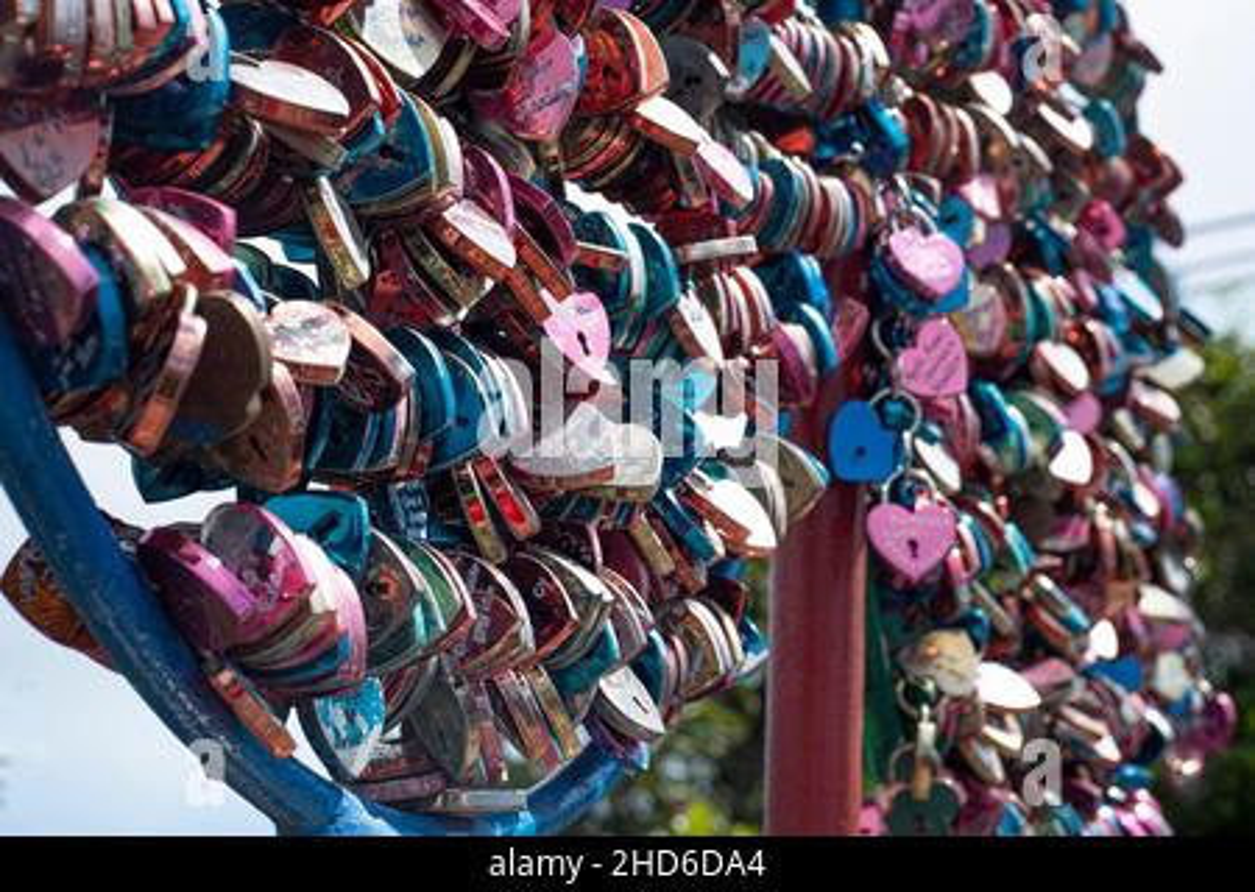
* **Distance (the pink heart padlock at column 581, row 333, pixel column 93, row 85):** 1 foot.
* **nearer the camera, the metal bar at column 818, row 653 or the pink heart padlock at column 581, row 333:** The pink heart padlock.
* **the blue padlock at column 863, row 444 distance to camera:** 7 feet.
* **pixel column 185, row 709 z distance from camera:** 5 feet.
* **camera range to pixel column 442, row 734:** 6 feet.
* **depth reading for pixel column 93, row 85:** 5 feet.
